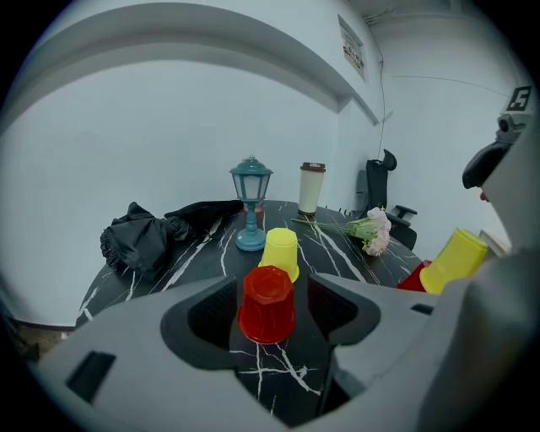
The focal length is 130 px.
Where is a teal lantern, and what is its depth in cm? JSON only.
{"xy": [251, 202], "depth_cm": 24.4}
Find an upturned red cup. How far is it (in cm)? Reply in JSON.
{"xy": [267, 303], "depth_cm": 10.3}
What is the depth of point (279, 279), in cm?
11.8
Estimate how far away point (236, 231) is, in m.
0.337
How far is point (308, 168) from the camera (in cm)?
39.7
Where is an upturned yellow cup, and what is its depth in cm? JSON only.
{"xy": [280, 251], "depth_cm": 17.5}
